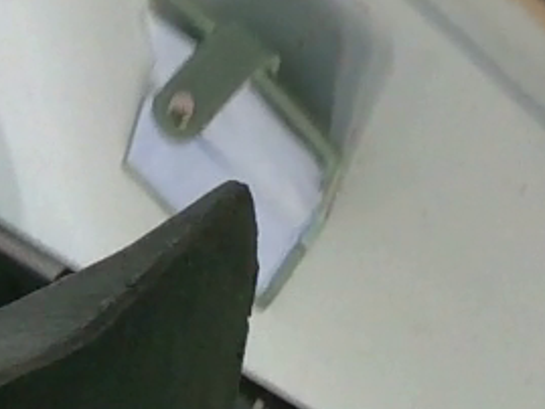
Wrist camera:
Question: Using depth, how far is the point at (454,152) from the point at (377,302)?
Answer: 0.101 metres

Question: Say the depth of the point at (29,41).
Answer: 0.475 metres

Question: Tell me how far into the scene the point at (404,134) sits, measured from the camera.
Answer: 0.320 metres

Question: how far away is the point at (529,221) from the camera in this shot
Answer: 0.299 metres

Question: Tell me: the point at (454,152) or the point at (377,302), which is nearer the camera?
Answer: the point at (454,152)

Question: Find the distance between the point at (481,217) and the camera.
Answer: 0.314 metres

